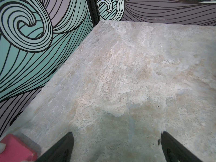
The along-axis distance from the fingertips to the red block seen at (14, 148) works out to 2.2cm.
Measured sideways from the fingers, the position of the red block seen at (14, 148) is 15.5cm to the left.
